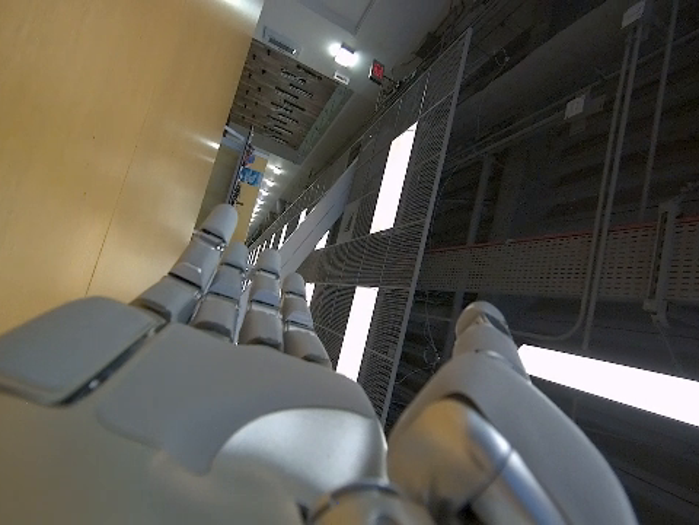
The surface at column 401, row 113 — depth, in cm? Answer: 386.7 centimetres.
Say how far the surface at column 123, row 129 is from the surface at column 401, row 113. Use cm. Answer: 391.4 centimetres.
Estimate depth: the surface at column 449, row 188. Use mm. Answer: 3867 millimetres.
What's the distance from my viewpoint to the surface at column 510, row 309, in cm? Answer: 233.7 centimetres.
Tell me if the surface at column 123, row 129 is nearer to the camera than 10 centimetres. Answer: No.
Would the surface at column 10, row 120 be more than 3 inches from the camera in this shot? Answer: Yes.
